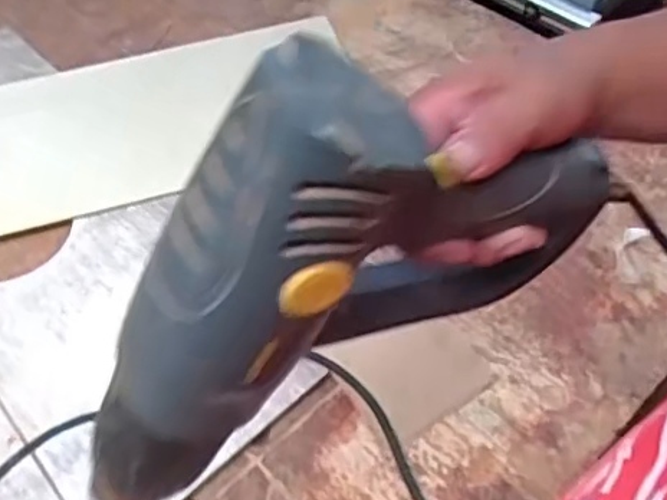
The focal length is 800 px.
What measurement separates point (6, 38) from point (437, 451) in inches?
26.92

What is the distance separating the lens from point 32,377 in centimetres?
64.7

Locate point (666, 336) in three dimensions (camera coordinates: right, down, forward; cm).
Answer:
(25.9, 6.6, 62.5)

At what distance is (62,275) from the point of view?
70.6 cm

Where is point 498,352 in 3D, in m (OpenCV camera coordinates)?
(0.128, 0.078, 0.629)

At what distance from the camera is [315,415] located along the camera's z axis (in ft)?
2.01

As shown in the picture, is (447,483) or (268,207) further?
(447,483)

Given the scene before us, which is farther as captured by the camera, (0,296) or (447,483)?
(0,296)

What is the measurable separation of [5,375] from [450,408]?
348 millimetres

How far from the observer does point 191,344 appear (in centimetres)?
31.3

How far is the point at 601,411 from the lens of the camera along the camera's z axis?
594 mm

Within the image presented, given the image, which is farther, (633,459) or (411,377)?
(411,377)

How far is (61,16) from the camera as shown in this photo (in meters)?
0.96

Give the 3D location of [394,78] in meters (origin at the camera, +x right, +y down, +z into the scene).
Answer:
(0.066, -0.186, 0.848)

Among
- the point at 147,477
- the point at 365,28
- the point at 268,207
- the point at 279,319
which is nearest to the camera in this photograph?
the point at 268,207

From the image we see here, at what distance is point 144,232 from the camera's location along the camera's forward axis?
0.73 metres

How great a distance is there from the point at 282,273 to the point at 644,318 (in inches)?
17.27

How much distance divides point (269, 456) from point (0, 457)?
19.7 cm

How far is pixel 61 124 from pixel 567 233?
59.8 cm

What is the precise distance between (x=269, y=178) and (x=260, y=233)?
0.02m

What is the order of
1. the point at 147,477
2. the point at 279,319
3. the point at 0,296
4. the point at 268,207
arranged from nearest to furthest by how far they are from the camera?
the point at 268,207 → the point at 279,319 → the point at 147,477 → the point at 0,296

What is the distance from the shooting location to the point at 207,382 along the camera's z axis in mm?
325

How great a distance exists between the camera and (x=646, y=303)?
648 mm
